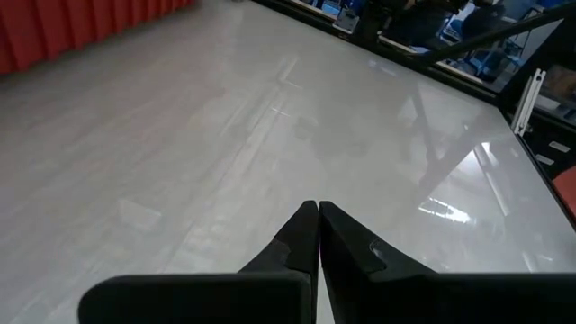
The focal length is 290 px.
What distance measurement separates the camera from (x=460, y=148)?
18.82 inches

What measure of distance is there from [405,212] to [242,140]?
7.68 inches

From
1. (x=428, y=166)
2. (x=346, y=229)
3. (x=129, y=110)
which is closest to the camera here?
(x=346, y=229)

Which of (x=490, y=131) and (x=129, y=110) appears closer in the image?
(x=129, y=110)

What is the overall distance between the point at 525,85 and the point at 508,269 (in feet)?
1.761

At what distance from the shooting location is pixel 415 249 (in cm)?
28.6

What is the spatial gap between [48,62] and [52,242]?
0.215 meters

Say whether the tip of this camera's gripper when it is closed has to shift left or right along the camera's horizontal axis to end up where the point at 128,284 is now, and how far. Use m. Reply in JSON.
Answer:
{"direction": "left", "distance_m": 0.030}

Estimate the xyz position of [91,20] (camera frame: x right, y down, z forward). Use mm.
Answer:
(-216, -156, 312)

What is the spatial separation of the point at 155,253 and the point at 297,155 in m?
0.178

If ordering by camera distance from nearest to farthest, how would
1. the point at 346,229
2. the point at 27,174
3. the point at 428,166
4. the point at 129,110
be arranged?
the point at 346,229
the point at 27,174
the point at 129,110
the point at 428,166

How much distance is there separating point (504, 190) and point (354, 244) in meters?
0.468

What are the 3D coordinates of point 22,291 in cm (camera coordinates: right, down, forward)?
(-15.2, 7.2, 16.4)

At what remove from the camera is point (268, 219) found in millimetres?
256

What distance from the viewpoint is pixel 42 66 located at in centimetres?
29.2

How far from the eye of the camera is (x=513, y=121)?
626 mm

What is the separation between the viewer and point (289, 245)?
0.071 metres

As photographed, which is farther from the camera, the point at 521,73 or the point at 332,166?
the point at 521,73

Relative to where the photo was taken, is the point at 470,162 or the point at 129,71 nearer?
the point at 129,71

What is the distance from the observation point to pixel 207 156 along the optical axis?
28.3 cm

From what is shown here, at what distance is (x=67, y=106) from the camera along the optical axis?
26.6 cm

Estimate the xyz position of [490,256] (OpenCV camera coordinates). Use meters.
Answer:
(0.219, 0.100, 0.317)

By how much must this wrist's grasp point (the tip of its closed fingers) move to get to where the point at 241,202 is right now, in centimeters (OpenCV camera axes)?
(-5.3, 1.4, 14.9)

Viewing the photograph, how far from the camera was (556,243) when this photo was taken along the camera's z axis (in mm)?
375

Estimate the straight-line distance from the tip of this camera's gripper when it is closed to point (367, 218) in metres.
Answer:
0.201

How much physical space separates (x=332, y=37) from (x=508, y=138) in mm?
430

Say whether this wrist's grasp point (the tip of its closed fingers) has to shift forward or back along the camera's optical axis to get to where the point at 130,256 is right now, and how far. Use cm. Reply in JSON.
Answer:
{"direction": "forward", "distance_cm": 8.6}
